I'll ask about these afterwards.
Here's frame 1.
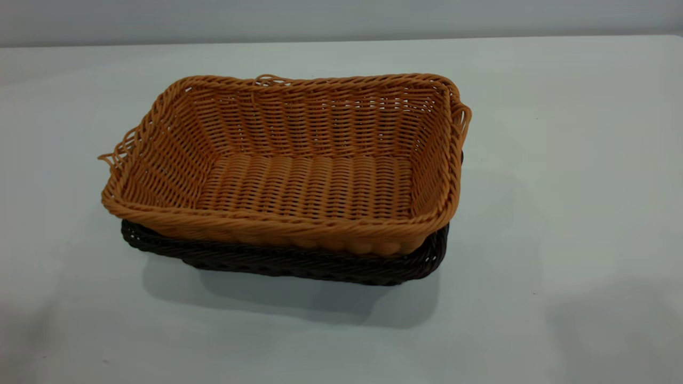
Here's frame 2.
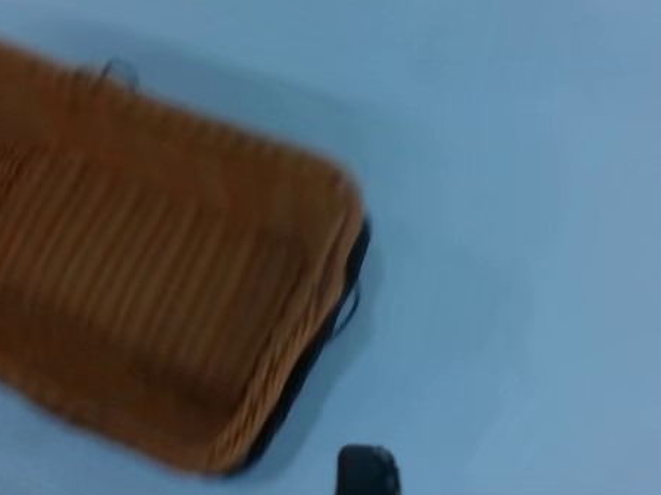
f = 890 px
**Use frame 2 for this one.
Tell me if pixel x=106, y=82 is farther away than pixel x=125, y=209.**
No.

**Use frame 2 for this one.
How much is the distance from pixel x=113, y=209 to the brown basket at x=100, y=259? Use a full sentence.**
The straight-line distance between pixel x=113, y=209 and the brown basket at x=100, y=259 is 3.6 cm.

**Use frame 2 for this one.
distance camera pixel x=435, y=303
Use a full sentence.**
From where the picture was taken, pixel x=435, y=303 is about 57.4 cm away.

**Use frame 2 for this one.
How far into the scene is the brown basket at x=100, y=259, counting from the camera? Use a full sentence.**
The camera sees the brown basket at x=100, y=259 at a depth of 60.0 cm.

